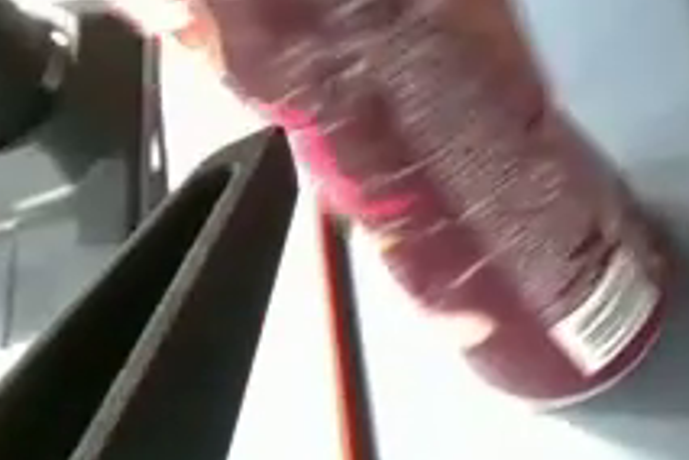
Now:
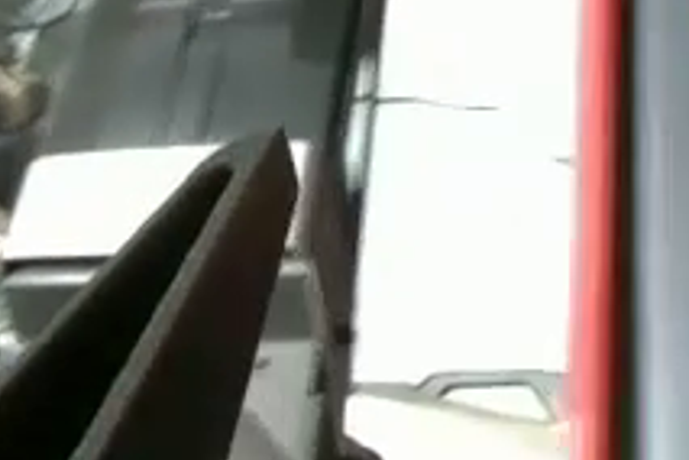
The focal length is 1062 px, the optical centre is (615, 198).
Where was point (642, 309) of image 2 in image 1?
[373, 390]
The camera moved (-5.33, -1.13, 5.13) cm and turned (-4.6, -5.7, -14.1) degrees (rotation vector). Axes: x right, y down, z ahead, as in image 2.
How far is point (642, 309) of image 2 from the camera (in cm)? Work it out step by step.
Same point in image 1: (373, 390)
Lens distortion: small
With the camera's turn undone = (373, 390) rotated by (4.6, 5.7, 14.1) degrees = (455, 251)
Disparity in x = 455 − 642 = -187 px
Pixels from centre = 455 − 615 = -160 px
Depth = (focal length × move right − pixels from centre × move ahead) ÷ disparity = (1062 × (-5.33) − (-160) × 5.13) ÷ (-187) = (-5660.46 − (-820.8)) ÷ (-187) = -4839.66 ÷ (-187) = 25.9 cm
